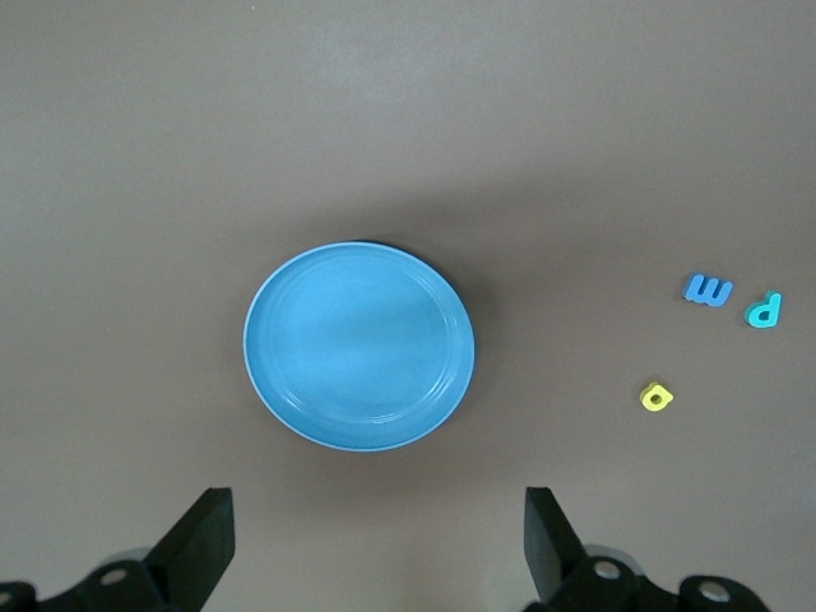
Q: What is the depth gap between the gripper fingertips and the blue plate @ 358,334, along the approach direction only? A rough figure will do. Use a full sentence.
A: The forward distance from the fingertips along the gripper's axis to the blue plate @ 358,334 is 0.27 meters.
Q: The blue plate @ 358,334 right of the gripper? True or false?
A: false
